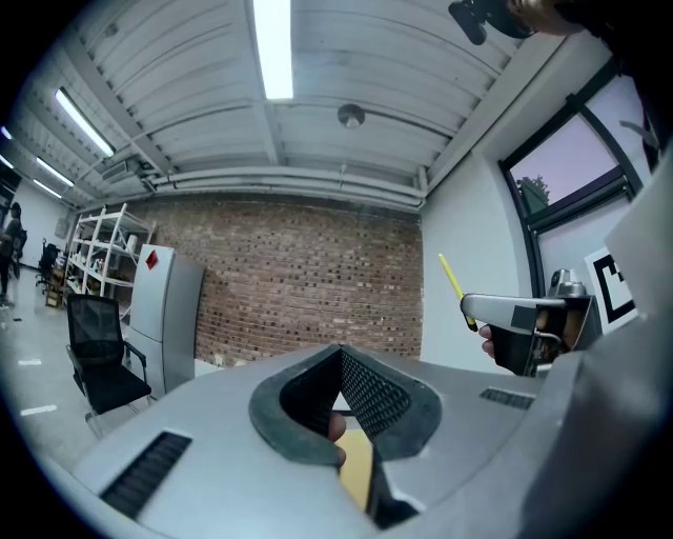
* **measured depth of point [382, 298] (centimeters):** 169.1
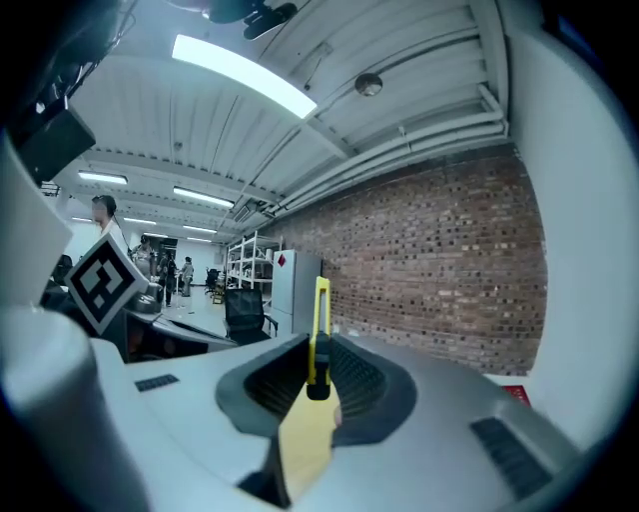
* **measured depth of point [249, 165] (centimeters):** 202.2
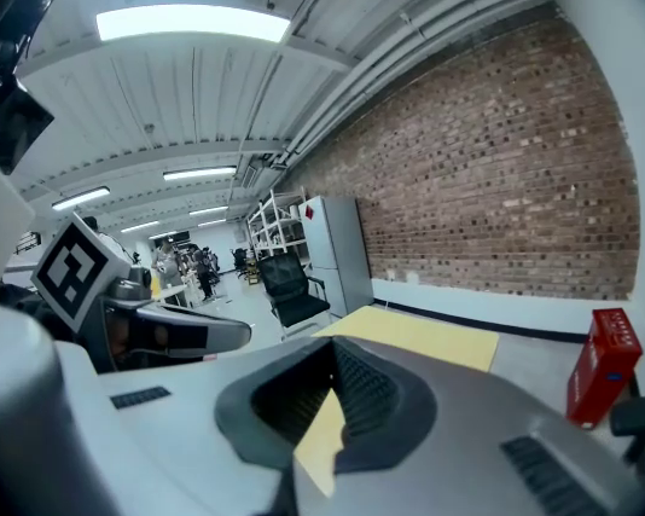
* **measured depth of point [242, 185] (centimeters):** 389.6
